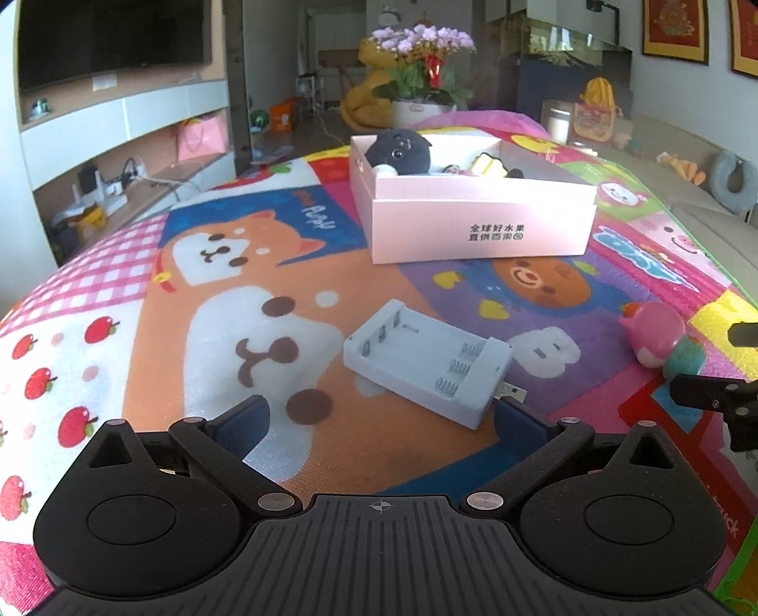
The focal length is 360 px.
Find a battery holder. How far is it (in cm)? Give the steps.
Position in the image: (428, 363)
Endpoints: (359, 327), (496, 389)
Span in the image = sqrt((496 - 359)^2 + (389 - 327)^2) = 150 px
Real span: about 7.4 cm
Distance from the camera = focal length * real span / span in the image = 360 * 7.4 / 150 = 17.8 cm
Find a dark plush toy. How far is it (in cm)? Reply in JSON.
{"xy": [398, 152], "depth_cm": 32.0}
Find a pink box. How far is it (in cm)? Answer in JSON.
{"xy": [478, 209], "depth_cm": 24.7}
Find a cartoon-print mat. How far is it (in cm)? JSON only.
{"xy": [189, 294], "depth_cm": 23.8}
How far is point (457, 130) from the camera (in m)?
0.66
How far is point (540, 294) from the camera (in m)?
0.24
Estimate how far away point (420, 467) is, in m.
0.14
